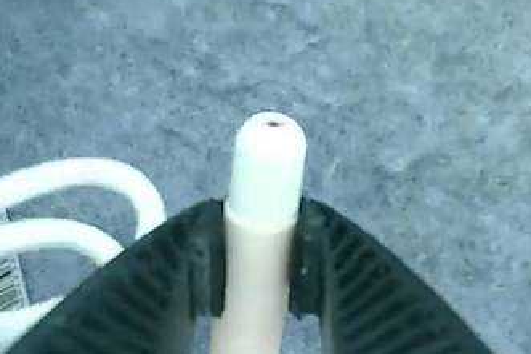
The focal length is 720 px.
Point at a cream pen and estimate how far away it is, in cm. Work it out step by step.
Pixel: (262, 175)
Edge pixels: (225, 284), (287, 292)
Span in the image = √((287 − 225)² + (292 − 284)²) = 63 px
Actual span ≈ 1.1 cm
Depth = focal length × actual span / span in the image = 720 × 1.1 / 63 = 12.6 cm
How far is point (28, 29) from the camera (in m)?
0.186
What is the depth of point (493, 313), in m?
0.175
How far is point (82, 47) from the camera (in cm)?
18.5
